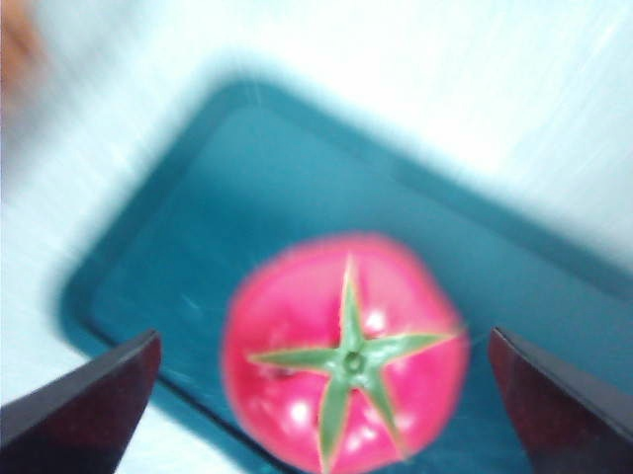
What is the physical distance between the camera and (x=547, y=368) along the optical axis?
3.77 inches

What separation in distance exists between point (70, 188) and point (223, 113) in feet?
0.276

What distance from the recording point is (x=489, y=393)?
7.32 inches

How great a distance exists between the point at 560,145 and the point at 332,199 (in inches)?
4.40

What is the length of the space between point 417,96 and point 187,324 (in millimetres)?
156

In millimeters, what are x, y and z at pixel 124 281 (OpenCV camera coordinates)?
(-92, 21, 206)

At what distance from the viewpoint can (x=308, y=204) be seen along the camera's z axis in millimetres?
212

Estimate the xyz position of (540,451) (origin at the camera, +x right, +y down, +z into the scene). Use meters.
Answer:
(0.048, 0.048, 0.099)

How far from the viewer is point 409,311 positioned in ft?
0.435

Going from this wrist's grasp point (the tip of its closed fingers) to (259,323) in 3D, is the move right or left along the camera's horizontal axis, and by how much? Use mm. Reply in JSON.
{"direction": "left", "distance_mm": 20}

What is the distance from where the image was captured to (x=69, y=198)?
22.1cm

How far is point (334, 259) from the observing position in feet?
0.453

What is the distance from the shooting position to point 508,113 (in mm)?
220

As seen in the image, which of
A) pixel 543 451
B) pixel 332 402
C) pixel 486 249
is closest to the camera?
pixel 543 451

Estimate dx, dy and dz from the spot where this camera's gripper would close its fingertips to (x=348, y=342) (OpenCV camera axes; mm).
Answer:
(6, 1, 3)

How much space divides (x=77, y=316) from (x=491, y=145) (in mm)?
209

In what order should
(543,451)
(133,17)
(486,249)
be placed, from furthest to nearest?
1. (133,17)
2. (486,249)
3. (543,451)

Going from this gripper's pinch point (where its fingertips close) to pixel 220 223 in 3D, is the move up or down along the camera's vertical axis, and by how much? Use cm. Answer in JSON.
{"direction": "up", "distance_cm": 3.5}

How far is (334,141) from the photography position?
21.9 centimetres

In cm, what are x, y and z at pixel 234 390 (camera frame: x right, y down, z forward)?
(-2.8, 4.8, 13.8)

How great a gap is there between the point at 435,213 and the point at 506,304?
5.0cm

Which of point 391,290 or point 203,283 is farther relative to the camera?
point 203,283

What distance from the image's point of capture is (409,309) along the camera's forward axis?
133mm

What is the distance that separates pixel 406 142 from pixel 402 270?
0.317 feet

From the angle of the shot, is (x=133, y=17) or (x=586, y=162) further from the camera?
(x=133, y=17)

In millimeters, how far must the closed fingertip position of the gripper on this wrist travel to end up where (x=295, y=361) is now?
12
